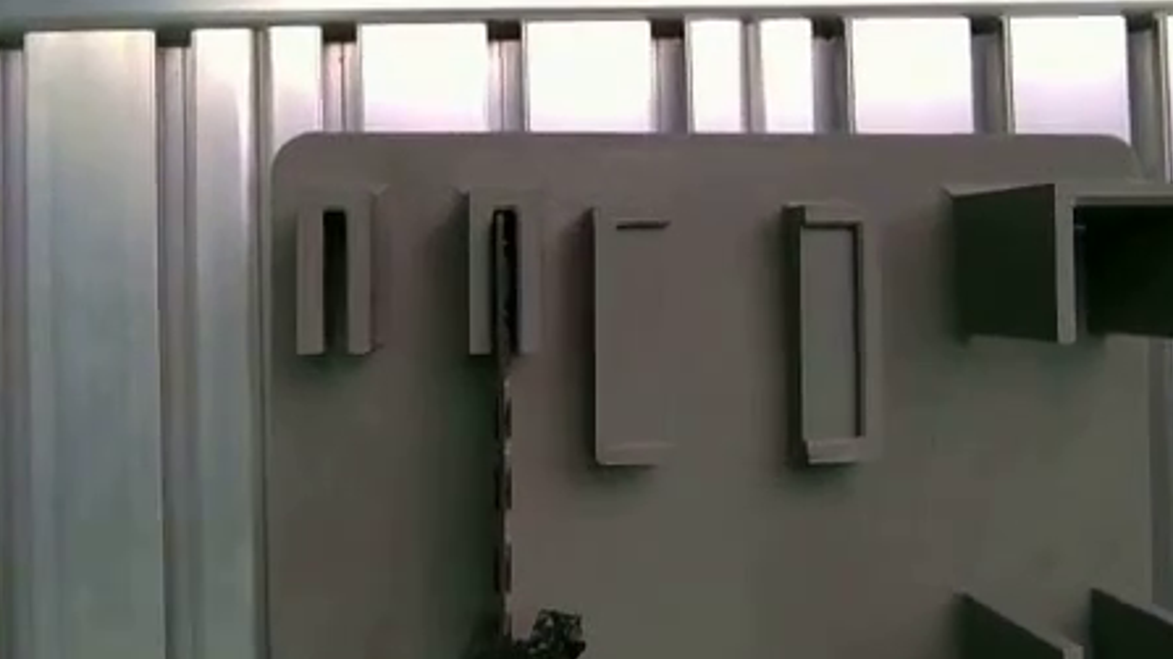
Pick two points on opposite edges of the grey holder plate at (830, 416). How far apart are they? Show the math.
True size ≈ 20.9 cm
Edge pixels: (266, 496), (1148, 496)
Size in pixels = 1148 − 266 = 882 px
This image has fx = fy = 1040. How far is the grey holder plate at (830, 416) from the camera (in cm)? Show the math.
Depth = focal length × true size ÷ size in pixels = 1040 × 20.9 ÷ 882 = 24.6 cm
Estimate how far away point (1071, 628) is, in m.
0.24
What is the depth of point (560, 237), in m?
0.24
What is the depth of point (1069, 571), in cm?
24.3
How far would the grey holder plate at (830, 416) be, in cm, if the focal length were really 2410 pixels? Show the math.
Depth = focal length × true size ÷ size in pixels = 2410 × 20.9 ÷ 882 = 57.1 cm
